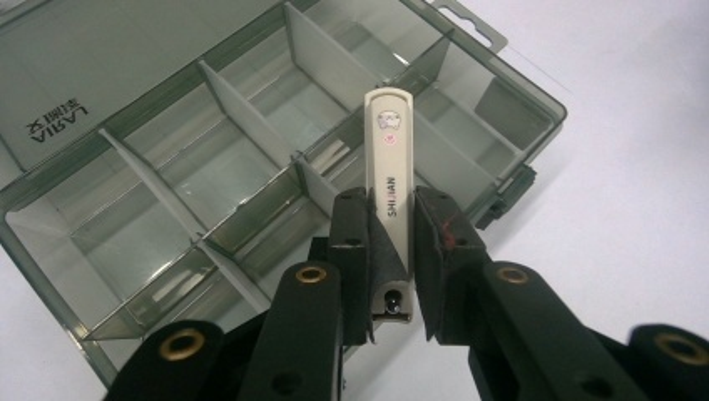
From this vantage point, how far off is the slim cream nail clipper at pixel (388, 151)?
0.093 m
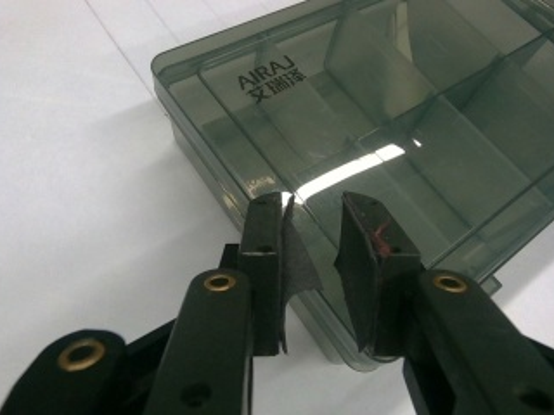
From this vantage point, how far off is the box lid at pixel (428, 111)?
0.167 m
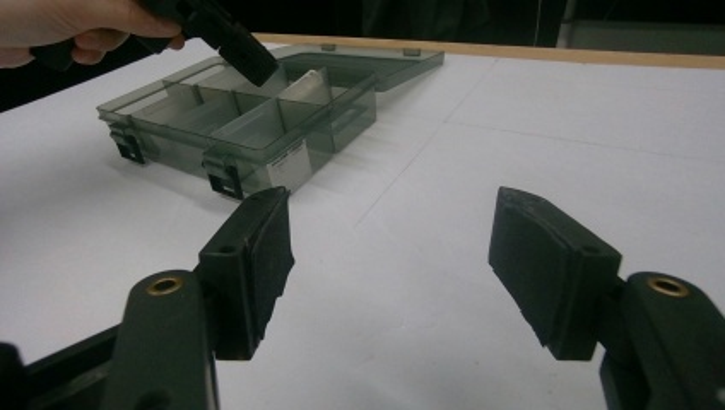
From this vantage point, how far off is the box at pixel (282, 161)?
0.225 m
